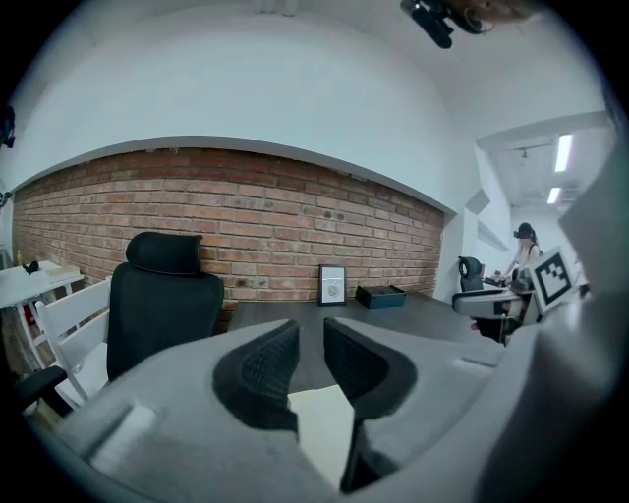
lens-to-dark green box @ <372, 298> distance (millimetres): 676
